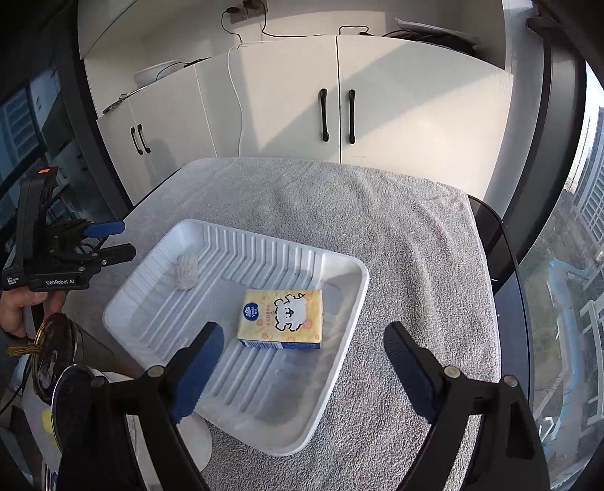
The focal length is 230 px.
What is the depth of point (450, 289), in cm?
22.7
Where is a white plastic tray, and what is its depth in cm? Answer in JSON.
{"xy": [269, 397], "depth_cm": 17.4}
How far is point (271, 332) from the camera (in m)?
0.189
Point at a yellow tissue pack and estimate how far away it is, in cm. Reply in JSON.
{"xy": [279, 319], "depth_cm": 19.6}
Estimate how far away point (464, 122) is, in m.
0.328
